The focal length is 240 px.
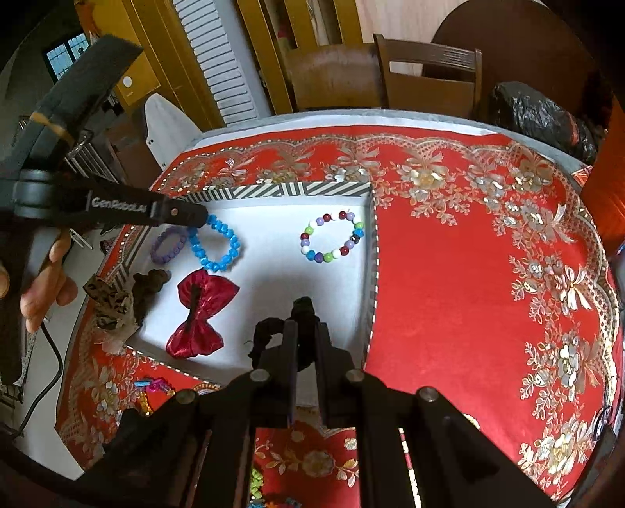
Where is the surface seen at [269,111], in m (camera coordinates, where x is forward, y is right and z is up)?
(1.044, -0.166, 0.803)

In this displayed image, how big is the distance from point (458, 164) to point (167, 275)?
0.452 metres

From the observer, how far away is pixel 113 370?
22.7cm

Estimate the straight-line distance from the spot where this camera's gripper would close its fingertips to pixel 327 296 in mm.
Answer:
99

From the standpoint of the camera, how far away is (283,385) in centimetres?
7.9

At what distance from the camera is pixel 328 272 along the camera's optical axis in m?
0.238

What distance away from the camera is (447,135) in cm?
34.0

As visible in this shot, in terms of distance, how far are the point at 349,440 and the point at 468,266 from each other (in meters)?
0.204

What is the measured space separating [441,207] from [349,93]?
741 mm

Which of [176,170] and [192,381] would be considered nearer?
[192,381]

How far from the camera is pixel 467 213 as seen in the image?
0.242 m

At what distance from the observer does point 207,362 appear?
0.212 m

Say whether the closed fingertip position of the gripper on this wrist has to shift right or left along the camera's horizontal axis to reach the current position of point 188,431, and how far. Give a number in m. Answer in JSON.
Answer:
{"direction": "left", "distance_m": 0.035}

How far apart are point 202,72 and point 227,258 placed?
1.055 meters

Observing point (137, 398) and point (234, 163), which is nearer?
point (137, 398)

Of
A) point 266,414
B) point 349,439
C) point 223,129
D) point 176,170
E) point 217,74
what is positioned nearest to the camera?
point 266,414

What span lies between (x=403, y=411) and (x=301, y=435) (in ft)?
0.459

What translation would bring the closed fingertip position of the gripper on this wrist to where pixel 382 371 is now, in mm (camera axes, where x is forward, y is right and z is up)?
(50, 66, -51)

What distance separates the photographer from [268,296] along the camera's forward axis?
23.8cm

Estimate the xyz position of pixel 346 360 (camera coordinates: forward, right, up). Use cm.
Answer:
(9.1, 1.8, -3.8)

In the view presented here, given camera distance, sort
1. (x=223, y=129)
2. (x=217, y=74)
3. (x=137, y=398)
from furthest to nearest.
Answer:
(x=217, y=74) → (x=223, y=129) → (x=137, y=398)

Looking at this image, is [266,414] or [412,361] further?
[412,361]

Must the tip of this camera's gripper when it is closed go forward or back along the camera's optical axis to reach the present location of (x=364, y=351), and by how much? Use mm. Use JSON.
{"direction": "forward", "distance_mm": 37}

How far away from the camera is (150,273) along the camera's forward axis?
27.1cm

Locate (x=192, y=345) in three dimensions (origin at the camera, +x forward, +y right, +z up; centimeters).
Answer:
(20.5, -10.6, -7.5)

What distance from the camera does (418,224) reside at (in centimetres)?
24.9

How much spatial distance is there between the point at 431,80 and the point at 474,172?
0.561m
